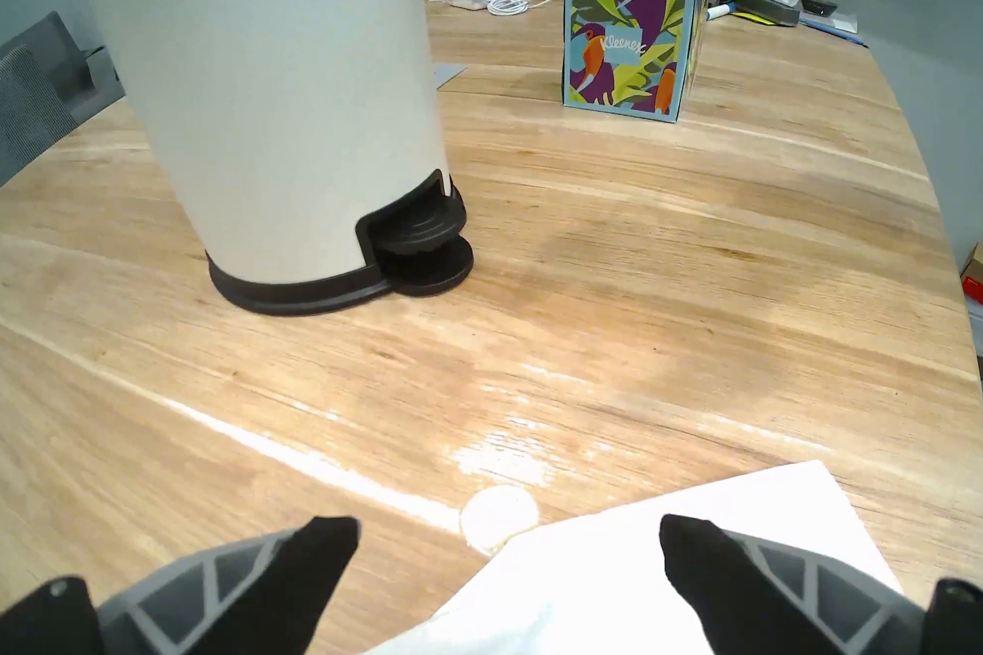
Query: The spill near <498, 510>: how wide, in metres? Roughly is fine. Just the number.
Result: 0.03
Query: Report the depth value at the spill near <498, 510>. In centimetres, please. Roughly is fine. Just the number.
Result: 20
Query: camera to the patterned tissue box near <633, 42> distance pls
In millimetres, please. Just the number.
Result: 382
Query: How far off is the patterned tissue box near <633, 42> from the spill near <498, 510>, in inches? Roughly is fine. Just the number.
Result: 16
